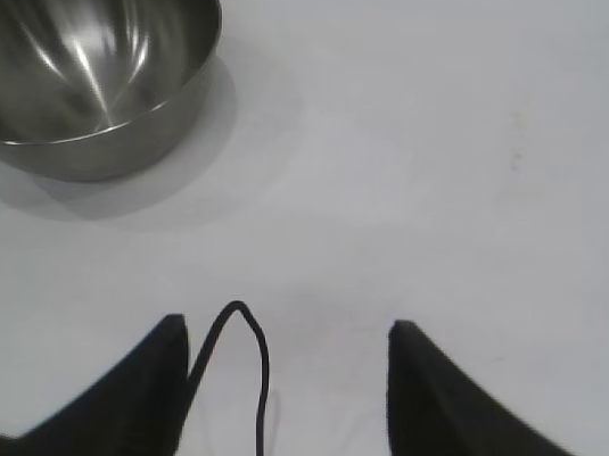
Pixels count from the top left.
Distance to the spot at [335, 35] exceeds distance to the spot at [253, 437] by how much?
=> Just about 16 centimeters.
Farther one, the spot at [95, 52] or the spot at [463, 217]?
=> My answer is the spot at [95, 52].
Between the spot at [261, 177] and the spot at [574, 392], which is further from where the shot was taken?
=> The spot at [261, 177] is the more distant one.
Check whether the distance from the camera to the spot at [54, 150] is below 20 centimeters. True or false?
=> false
